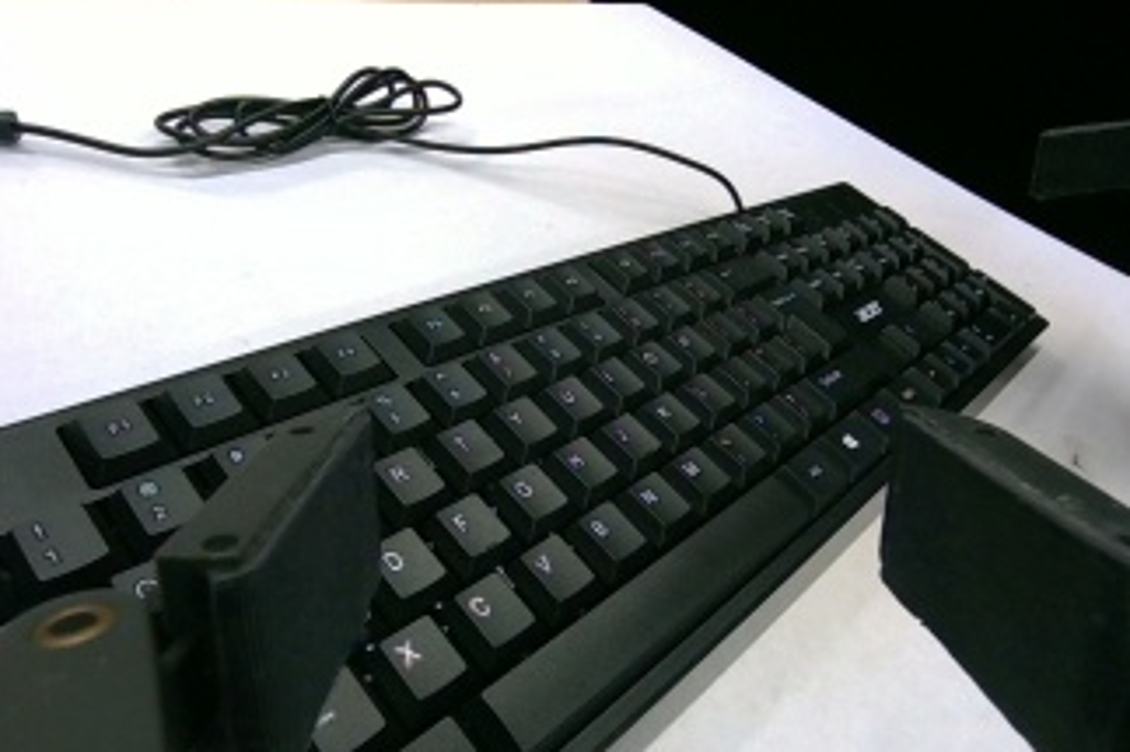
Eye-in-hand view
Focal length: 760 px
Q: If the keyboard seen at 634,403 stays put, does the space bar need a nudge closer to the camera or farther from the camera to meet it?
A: farther
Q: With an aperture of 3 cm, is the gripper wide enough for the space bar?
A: yes
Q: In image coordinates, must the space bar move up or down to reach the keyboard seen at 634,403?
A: up
